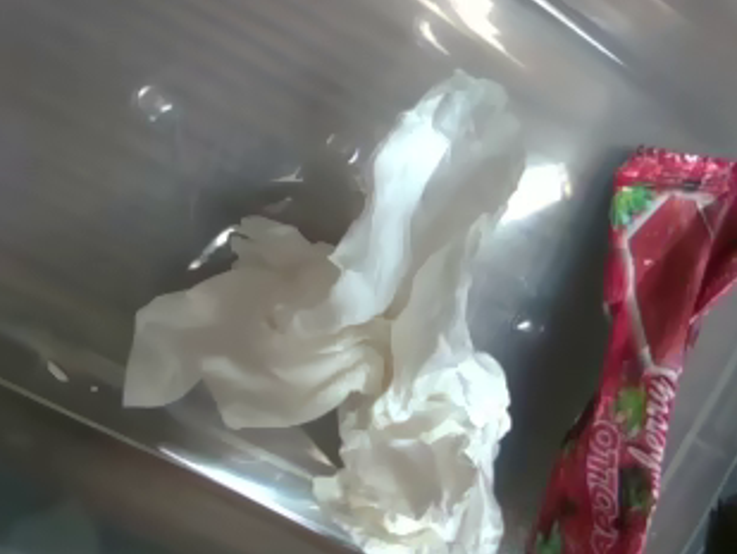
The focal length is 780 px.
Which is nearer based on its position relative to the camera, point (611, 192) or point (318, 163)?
point (318, 163)

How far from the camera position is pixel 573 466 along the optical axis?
20.9cm

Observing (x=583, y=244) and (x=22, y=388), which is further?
(x=583, y=244)

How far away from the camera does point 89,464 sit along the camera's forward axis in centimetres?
21.4

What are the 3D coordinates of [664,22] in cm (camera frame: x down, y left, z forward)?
(-7.7, -8.9, 23.5)

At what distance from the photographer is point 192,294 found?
0.18 metres

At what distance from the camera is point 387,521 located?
0.600ft

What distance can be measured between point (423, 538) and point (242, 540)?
68 millimetres

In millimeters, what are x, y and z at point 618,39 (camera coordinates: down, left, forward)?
(-71, -75, 232)

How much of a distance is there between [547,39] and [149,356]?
0.471ft

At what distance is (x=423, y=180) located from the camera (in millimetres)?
158

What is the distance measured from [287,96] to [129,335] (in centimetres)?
7.9

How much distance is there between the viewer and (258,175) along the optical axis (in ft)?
0.70

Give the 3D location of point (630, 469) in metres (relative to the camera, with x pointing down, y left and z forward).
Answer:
(0.048, -0.066, 0.198)

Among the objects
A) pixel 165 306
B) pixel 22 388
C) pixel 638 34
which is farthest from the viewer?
pixel 638 34

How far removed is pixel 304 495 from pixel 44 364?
8.3cm

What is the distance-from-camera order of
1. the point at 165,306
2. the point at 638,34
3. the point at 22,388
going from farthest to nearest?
the point at 638,34, the point at 22,388, the point at 165,306

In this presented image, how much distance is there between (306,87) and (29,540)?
14.7 centimetres

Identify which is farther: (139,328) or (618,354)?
(618,354)

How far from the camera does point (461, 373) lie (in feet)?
0.59

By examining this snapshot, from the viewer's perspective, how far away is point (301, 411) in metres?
0.18

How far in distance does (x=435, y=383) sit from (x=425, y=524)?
0.111 ft

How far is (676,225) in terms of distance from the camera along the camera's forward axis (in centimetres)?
22.0
